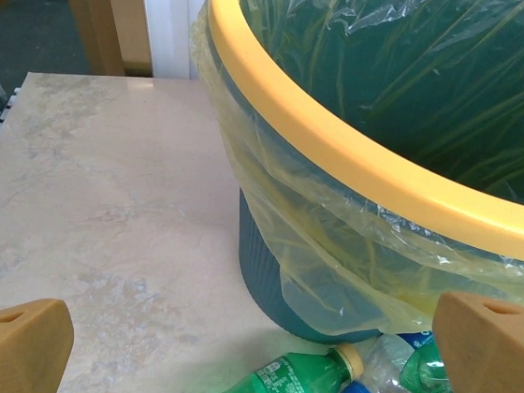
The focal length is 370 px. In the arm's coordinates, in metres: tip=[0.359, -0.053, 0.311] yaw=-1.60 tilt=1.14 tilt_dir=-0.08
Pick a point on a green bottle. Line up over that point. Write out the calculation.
Green bottle: at (277, 382)
Where the gripper would land: below the picture
Offset right in the picture ~ 0.049 m
Offset up in the picture ~ 0.024 m
Picture right, in the arm's axes = (cos(yaw), sin(yaw)) = (cos(-1.60), sin(-1.60)) = (-0.029, -1.000)
Picture up, in the arm's axes = (-sin(yaw), cos(yaw)) = (1.000, -0.029)
Move = offset right * picture right + offset up * picture up = 0.049 * (-0.029, -1.000) + 0.024 * (1.000, -0.029) = (0.023, -0.050) m
Goal = tip + move = (0.359, -0.053) + (0.023, -0.050) = (0.382, -0.103) m
Distance to move = sqrt(0.023**2 + (-0.050)**2) = 0.055 m
Lined up before the move (within 0.02 m)? 0.055 >= 0.02, so no
